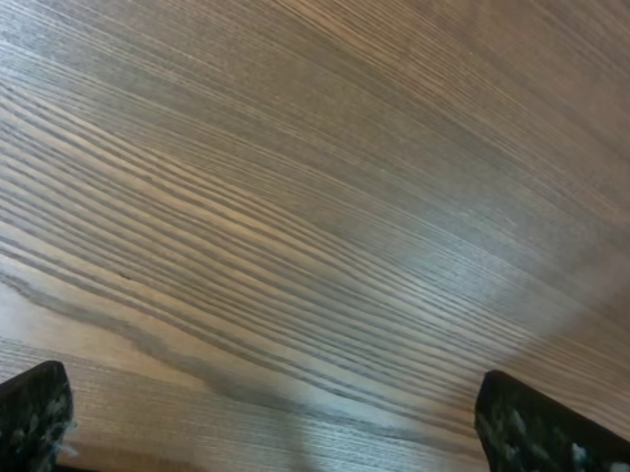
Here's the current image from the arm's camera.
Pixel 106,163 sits 258 mm from the camera.
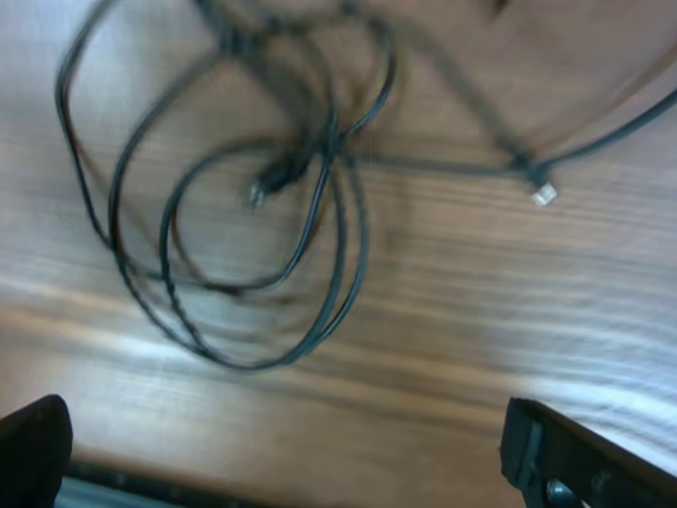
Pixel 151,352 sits 264 mm from the camera.
